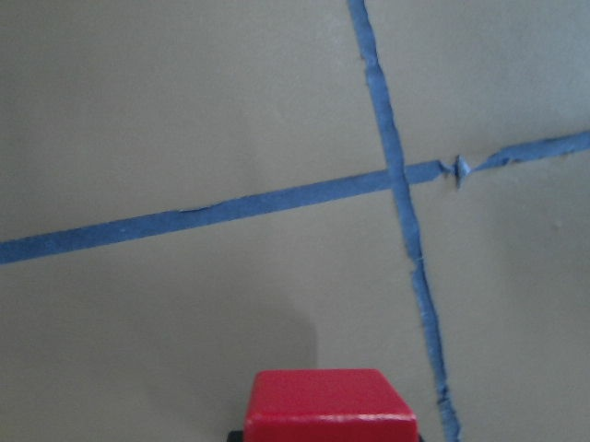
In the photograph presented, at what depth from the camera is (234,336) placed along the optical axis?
201 millimetres

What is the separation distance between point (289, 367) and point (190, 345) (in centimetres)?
4.7

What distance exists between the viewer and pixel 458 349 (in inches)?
8.46

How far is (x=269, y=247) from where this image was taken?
0.207 meters

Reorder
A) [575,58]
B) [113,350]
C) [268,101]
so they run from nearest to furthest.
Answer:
[113,350]
[268,101]
[575,58]

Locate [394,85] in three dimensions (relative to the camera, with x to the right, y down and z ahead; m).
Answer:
(0.051, -0.072, 0.223)

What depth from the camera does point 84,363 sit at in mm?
192

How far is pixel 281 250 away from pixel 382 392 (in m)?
0.081

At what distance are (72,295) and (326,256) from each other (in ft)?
0.389

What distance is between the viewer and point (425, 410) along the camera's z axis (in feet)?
0.688

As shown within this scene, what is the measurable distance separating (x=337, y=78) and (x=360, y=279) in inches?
4.05

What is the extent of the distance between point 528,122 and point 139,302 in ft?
0.724

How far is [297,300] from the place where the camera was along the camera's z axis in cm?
20.7

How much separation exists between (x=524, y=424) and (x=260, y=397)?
150mm

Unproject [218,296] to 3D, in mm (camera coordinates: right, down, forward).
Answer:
(-36, 34, 202)

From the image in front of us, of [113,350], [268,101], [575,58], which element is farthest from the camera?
[575,58]

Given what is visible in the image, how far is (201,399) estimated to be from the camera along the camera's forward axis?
196mm

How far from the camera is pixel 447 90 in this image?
0.227 m

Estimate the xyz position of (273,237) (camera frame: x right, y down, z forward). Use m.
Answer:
(-0.011, 0.007, 0.208)

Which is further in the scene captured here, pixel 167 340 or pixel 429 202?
pixel 429 202

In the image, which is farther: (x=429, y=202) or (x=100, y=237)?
(x=429, y=202)

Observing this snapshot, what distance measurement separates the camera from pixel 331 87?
219mm

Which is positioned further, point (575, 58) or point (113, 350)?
point (575, 58)
